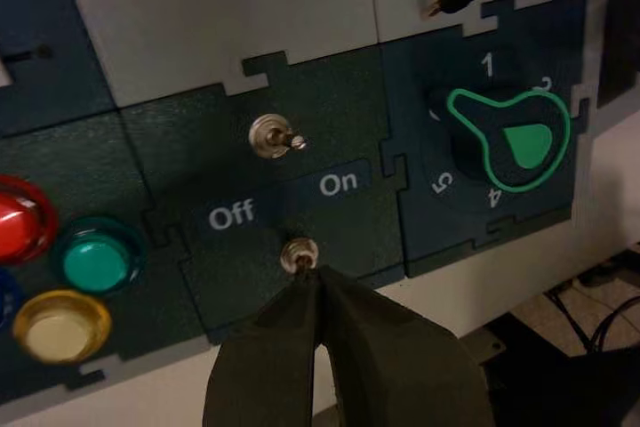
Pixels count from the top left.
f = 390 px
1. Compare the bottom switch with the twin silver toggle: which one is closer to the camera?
twin silver toggle
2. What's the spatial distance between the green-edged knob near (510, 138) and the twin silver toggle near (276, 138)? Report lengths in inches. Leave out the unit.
3.7
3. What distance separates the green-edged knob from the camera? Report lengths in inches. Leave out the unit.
6.0
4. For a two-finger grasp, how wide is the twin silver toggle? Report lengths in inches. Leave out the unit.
0.7
